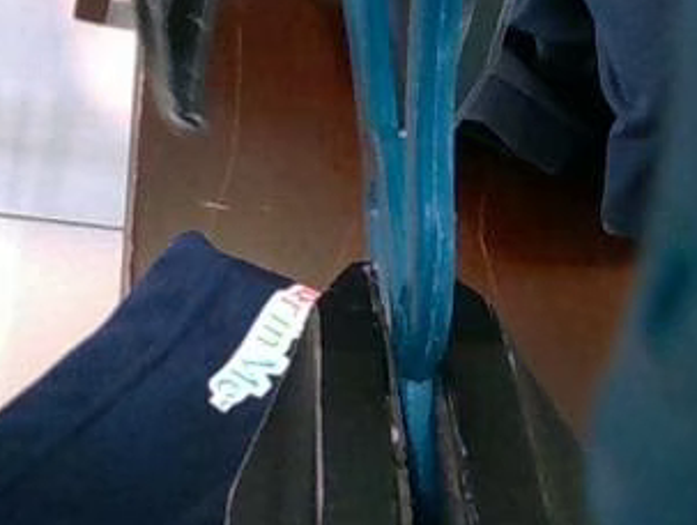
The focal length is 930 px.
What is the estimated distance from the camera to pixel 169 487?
25.1cm

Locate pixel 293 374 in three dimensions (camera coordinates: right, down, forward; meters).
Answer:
(-0.005, 0.009, 0.080)

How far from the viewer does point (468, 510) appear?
69mm

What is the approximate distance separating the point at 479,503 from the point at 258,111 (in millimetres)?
303

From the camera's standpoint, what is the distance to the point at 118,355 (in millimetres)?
276

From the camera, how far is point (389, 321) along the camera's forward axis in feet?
0.275

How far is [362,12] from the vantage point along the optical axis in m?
0.085

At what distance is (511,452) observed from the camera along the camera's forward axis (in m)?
0.074

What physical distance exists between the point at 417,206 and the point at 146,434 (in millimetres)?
197

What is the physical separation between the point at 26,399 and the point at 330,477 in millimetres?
215

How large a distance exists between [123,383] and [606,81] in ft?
0.646

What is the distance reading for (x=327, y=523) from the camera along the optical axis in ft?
0.226

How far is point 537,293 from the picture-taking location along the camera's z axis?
368 millimetres

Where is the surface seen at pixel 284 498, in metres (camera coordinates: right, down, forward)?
(-0.005, 0.017, 0.071)

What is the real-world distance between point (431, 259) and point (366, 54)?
2.0 centimetres

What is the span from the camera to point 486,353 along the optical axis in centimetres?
8.2

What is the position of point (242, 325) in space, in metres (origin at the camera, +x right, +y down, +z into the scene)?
(-0.032, 0.018, 0.280)
